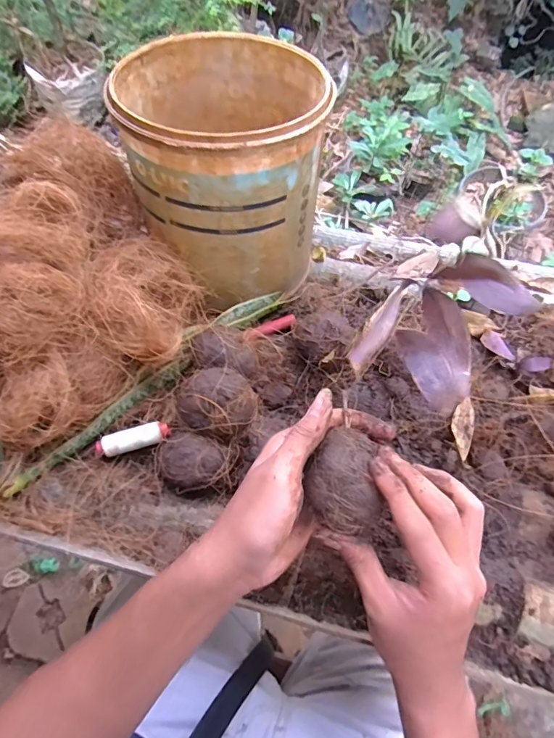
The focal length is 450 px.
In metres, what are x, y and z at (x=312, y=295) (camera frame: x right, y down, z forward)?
(0.038, -0.080, 0.486)

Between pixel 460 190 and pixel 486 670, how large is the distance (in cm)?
189.7

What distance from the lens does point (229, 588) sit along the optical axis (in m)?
0.268

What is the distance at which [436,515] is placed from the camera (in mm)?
262

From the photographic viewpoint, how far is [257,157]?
33.5 cm

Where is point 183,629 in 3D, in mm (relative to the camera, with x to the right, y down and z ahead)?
(-57, 157, 271)

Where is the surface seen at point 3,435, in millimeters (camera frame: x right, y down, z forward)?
(-207, 50, 340)

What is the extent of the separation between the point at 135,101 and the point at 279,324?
0.803 feet

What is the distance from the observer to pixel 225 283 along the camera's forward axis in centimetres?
43.1

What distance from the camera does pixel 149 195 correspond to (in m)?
0.383

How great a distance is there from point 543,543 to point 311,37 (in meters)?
2.727

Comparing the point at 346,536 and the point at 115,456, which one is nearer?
the point at 346,536

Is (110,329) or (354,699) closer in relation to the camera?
(110,329)

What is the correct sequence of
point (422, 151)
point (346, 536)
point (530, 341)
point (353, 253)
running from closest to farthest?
point (346, 536)
point (530, 341)
point (353, 253)
point (422, 151)

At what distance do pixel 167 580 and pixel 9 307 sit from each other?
0.732ft

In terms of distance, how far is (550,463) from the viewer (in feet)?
1.218

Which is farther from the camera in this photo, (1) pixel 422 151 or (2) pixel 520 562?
(1) pixel 422 151

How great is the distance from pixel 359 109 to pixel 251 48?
211.3 cm

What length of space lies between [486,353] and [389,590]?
27.5 centimetres

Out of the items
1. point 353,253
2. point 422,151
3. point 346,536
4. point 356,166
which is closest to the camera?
point 346,536

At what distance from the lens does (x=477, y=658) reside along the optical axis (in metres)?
0.332

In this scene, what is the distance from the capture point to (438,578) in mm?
245

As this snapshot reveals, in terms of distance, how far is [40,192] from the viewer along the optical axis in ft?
1.216
